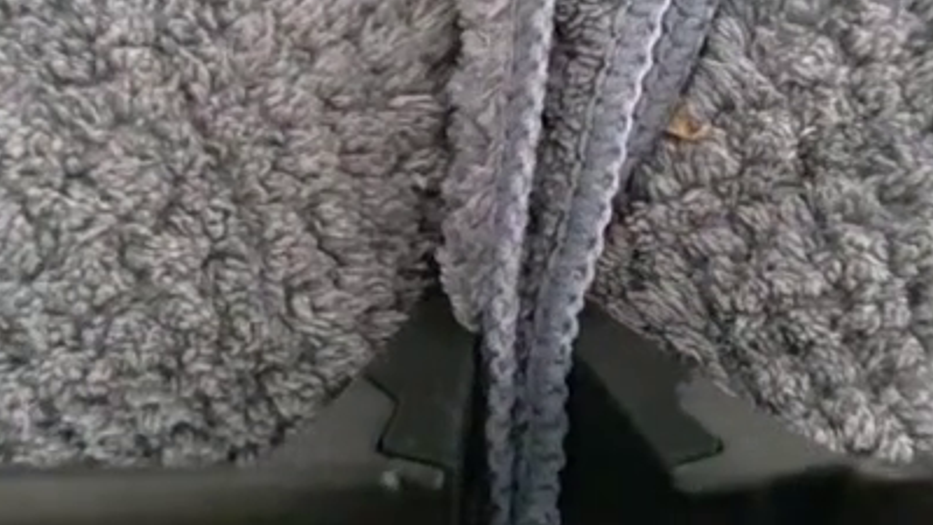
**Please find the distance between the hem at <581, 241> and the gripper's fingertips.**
28 mm

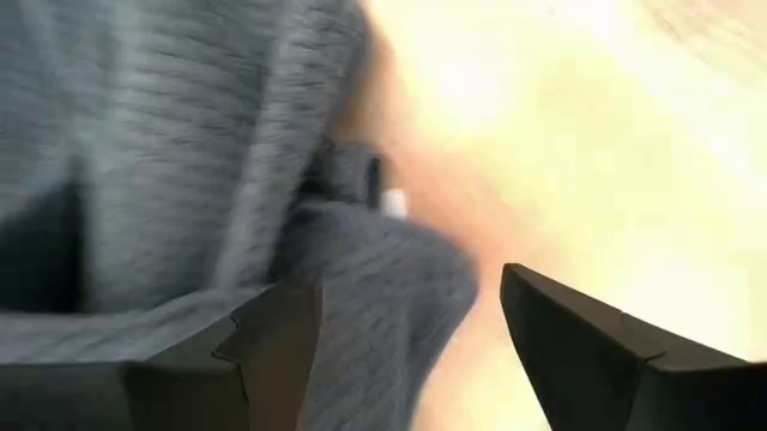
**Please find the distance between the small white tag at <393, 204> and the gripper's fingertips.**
50 mm

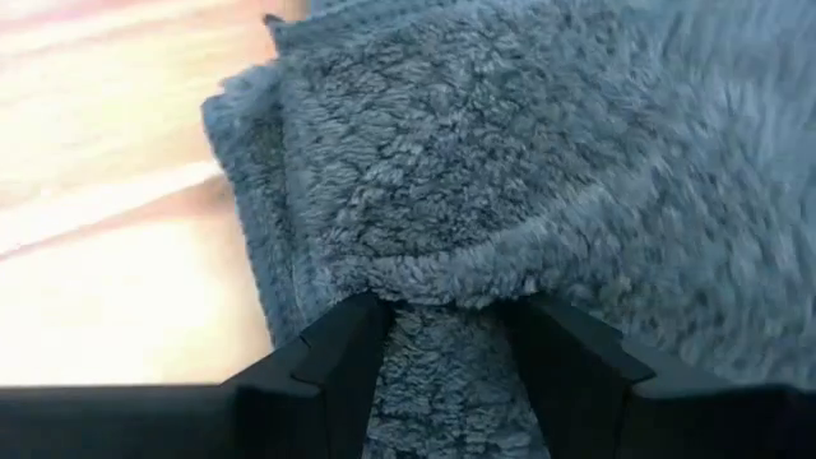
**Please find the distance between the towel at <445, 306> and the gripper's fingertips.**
9 mm

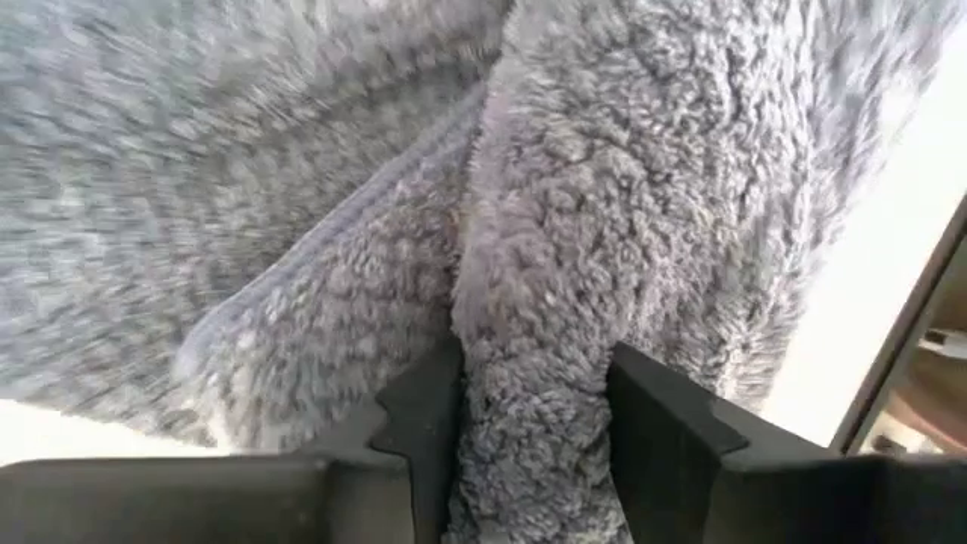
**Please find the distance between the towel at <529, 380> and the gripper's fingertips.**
16 mm

